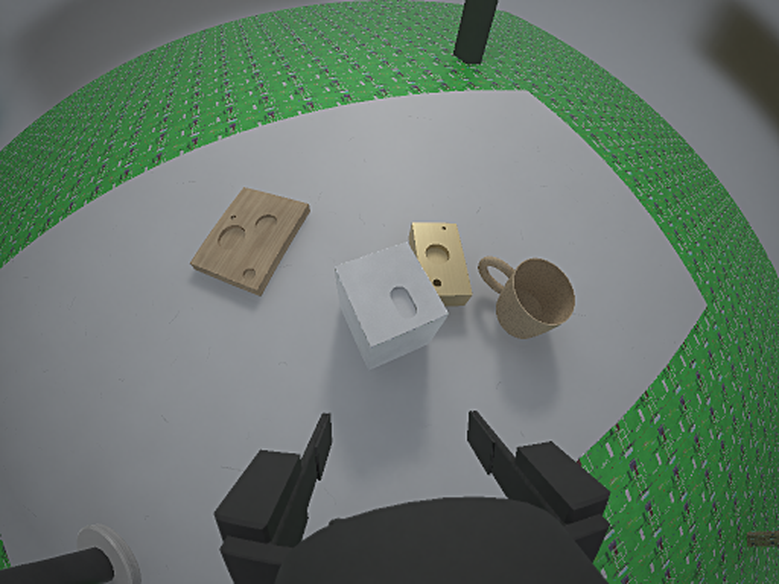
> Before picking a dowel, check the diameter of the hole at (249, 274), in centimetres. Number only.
1.5
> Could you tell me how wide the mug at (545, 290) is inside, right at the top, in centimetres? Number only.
6.9
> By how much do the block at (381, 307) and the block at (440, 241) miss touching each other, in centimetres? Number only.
0.7
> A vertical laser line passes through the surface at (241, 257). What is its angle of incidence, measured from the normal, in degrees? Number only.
1
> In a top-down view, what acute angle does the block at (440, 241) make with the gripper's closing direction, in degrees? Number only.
86
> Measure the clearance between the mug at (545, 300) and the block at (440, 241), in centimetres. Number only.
1.2
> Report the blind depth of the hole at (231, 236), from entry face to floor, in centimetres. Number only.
0.6
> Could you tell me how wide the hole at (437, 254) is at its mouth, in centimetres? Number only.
2.5
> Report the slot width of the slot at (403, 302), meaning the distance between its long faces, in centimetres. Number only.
1.5
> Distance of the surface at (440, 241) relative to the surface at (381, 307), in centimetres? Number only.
12.9
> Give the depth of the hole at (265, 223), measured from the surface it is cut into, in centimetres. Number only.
0.5
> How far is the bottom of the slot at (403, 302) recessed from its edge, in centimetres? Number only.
0.5
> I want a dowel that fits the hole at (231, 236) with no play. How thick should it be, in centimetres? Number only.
3.5
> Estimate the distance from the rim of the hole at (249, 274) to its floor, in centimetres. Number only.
0.5
